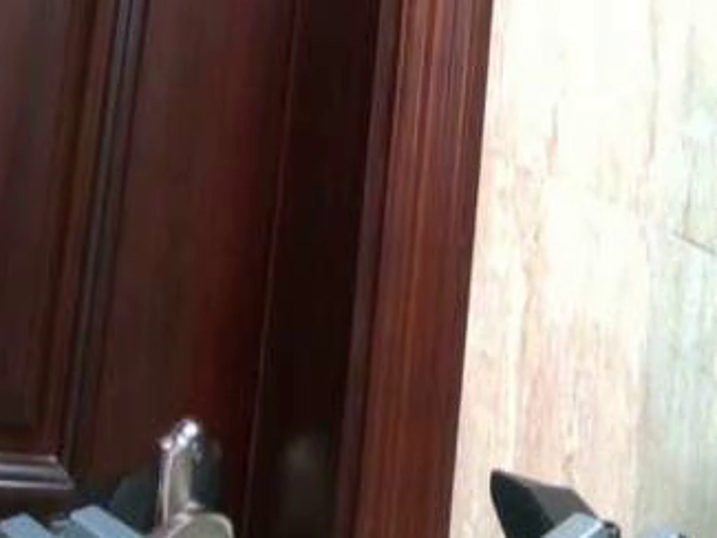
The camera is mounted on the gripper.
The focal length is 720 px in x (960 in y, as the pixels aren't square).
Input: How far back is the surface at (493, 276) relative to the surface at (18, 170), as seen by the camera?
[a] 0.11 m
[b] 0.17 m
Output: a
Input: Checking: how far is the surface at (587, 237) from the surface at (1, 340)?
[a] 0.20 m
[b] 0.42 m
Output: b
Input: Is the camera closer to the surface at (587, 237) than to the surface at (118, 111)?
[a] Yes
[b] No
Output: b
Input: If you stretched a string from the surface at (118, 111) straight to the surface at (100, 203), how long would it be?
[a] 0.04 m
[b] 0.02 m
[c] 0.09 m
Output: a
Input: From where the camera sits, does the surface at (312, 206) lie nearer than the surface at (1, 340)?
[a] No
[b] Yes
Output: a
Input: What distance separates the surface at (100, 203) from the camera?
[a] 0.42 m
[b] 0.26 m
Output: a
